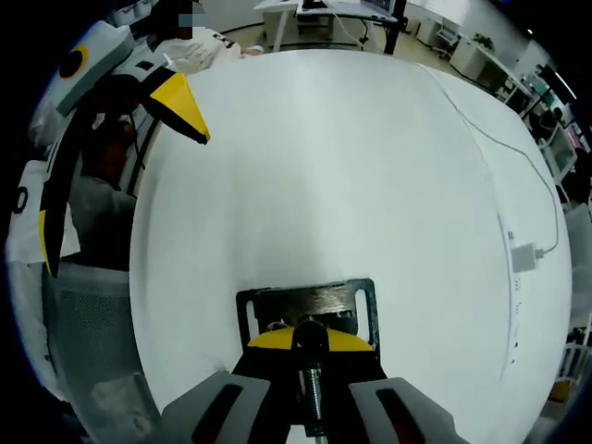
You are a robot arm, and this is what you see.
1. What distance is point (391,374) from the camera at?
160 millimetres
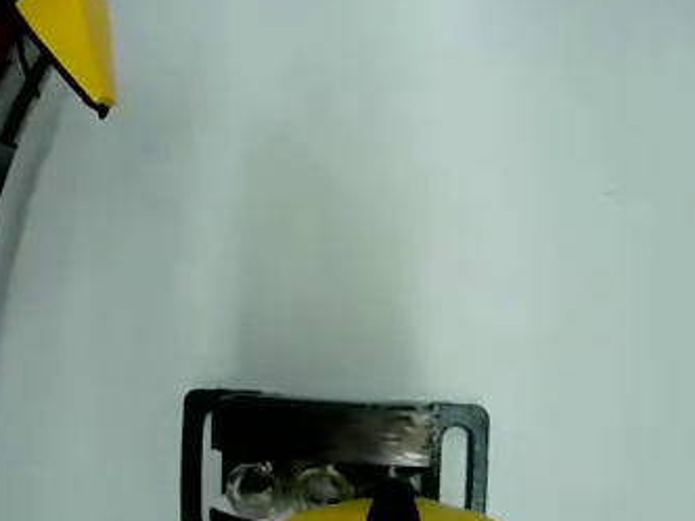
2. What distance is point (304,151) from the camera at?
228 millimetres
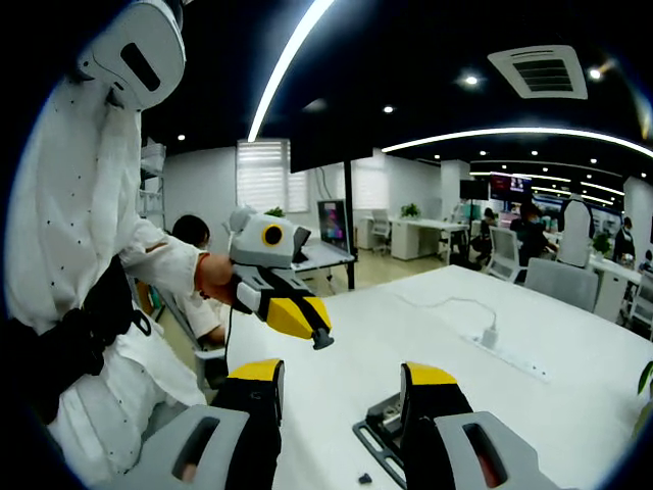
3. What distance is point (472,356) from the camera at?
414 millimetres
